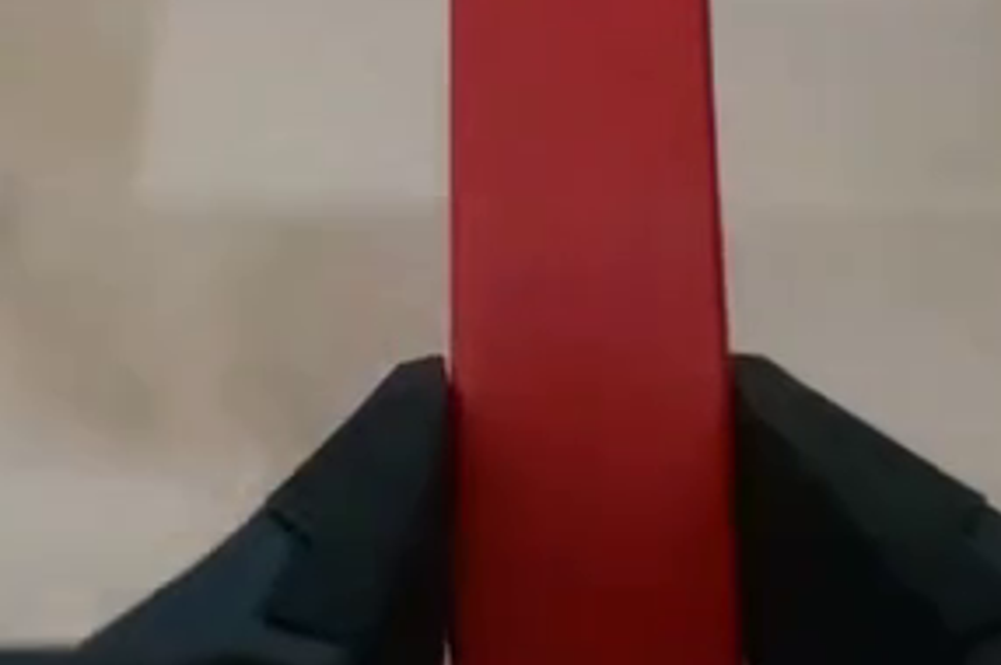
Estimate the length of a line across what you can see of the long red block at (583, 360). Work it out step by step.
Real size: about 2.3 cm
Edges: (449, 362), (725, 359)
Size in the image = sqrt((725 - 449)^2 + (362 - 359)^2) = 276 px
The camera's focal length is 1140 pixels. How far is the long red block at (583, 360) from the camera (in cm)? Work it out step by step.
Distance from the camera = focal length * real size / size in the image = 1140 * 2.3 / 276 = 9.5 cm
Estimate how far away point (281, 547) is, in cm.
6.6
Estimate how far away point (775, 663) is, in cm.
8.4
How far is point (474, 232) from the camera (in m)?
0.097
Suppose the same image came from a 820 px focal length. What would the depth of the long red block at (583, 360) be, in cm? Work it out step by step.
Distance from the camera = focal length * real size / size in the image = 820 * 2.3 / 276 = 6.8 cm
